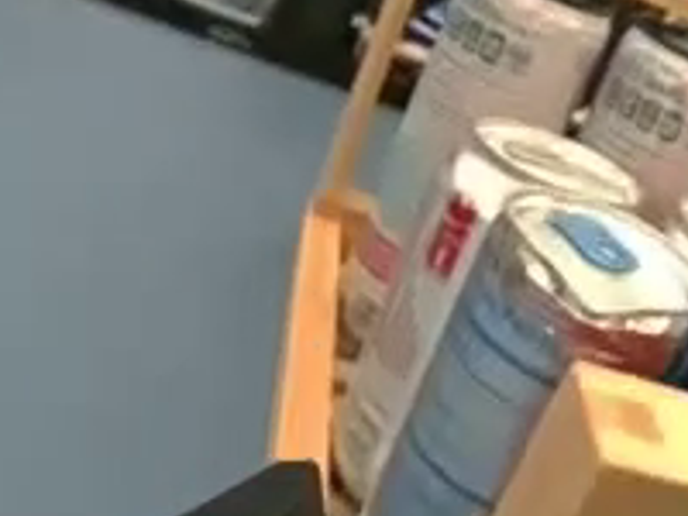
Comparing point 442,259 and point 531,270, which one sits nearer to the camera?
point 531,270

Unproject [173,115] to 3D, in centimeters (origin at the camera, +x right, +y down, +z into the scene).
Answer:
(-8.1, -7.0, 58.0)

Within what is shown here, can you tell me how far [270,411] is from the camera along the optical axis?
384 mm

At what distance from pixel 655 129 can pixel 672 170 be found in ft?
0.05

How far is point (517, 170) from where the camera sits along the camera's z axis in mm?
321

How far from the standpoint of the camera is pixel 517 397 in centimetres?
24.5

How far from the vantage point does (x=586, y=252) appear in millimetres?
249

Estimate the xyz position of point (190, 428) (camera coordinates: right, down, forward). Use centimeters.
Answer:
(-4.7, 5.5, 36.6)

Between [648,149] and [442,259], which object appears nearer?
[442,259]

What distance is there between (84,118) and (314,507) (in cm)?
45.6

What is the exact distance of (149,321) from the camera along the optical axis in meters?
0.41

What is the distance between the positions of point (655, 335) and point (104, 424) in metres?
0.18

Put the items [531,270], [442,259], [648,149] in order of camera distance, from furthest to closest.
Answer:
1. [648,149]
2. [442,259]
3. [531,270]

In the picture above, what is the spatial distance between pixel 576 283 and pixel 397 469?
7.3cm

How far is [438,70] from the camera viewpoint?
41.8 centimetres

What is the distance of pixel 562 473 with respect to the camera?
0.411 feet

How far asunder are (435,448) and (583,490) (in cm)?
14.4

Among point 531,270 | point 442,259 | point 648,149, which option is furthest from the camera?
point 648,149

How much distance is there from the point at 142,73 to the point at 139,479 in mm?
318

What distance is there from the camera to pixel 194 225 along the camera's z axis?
487mm

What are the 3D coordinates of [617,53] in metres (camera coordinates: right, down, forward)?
(0.102, -0.076, 0.405)

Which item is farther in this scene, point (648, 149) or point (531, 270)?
point (648, 149)

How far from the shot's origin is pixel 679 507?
0.398ft
